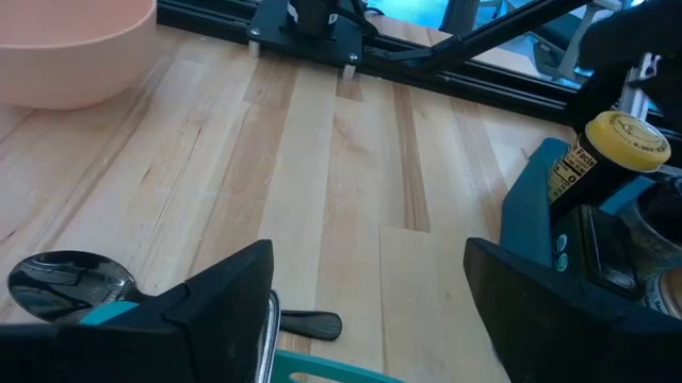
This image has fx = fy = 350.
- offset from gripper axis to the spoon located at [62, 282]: Left: 0.15 metres, then down: 0.04 metres
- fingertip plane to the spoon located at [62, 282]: 0.05 metres
